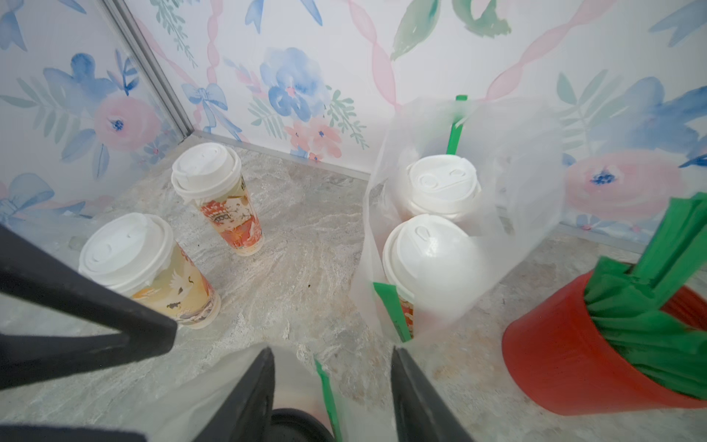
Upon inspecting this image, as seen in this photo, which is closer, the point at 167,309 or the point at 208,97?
the point at 167,309

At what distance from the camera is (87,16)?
19.73 inches

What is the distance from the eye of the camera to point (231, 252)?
0.459 meters

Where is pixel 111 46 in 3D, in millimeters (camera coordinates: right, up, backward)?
(-500, 361, -548)

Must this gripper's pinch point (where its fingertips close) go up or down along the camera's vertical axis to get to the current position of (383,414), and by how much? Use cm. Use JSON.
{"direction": "down", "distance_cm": 17.3}

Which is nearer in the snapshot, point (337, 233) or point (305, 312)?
point (305, 312)

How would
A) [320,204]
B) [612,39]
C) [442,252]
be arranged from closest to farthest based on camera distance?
[442,252], [612,39], [320,204]

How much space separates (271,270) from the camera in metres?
0.433

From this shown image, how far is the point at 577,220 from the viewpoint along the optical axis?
44.8cm

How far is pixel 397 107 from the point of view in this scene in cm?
44.6

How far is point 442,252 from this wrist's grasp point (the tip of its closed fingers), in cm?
15.8

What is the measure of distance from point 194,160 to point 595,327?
1.487ft

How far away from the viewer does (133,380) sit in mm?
346

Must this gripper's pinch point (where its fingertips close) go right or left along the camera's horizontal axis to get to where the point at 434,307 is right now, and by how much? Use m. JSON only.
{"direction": "right", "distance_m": 0.077}

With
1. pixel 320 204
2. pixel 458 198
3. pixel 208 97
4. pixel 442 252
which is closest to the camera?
pixel 442 252

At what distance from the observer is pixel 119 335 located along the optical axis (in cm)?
9.9

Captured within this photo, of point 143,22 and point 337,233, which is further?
point 143,22

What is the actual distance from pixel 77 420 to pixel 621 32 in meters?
0.799

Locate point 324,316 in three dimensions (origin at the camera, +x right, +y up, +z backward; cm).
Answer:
(-2.1, -13.8, -38.2)

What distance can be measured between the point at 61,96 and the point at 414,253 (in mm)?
732

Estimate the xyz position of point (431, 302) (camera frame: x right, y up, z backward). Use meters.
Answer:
(0.075, -0.061, -0.198)

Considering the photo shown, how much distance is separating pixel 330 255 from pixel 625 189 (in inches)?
18.76

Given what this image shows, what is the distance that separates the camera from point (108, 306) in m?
0.089

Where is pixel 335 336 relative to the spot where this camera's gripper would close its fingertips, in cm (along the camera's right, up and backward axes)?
(-0.4, -10.8, -26.8)

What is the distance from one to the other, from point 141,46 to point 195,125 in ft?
0.635

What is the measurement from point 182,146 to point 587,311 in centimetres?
82.1

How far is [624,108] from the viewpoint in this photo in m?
0.324
